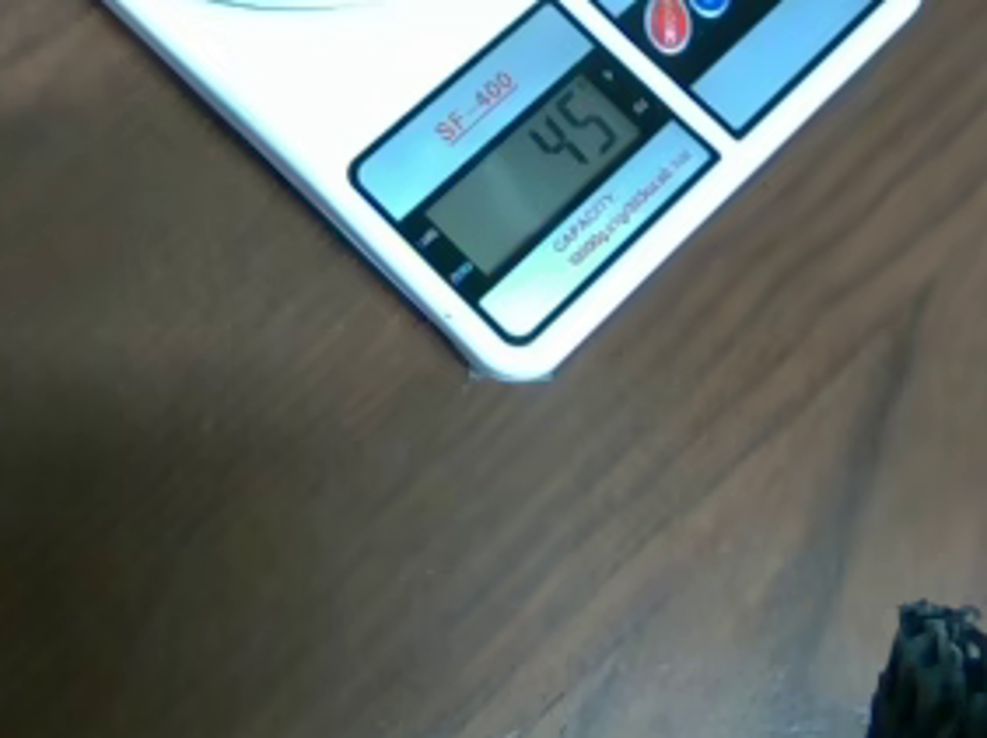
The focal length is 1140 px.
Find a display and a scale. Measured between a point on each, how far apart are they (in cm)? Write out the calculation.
Display: at (572, 134), depth: about 25.5 cm
Scale: at (519, 57), depth: about 25.9 cm
Offset across the image: about 2.1 cm
Depth offset = 25.9 - 25.5 = 0.4 cm
Straight-line distance = sqrt(offset across the image^2 + depth offset^2) = sqrt(2.1^2 + 0.4^2) = 2.1 cm
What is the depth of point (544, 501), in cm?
24.2
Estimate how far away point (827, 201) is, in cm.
26.8
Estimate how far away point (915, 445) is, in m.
0.246
